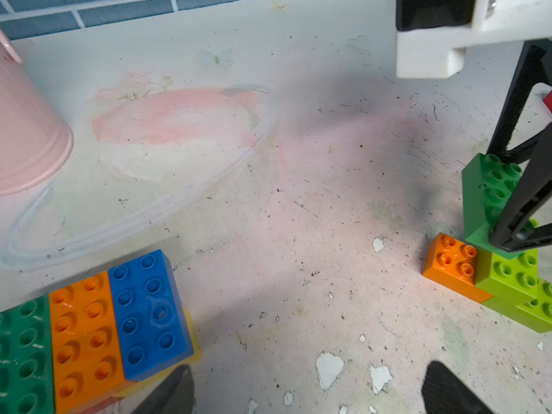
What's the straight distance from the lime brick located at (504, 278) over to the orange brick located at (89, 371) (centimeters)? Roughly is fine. Around 26 centimeters.
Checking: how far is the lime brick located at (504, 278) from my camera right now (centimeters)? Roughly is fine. Around 19 centimeters.
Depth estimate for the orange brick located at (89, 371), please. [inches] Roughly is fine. Around 6 inches.
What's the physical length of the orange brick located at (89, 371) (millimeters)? Around 65 millimeters.
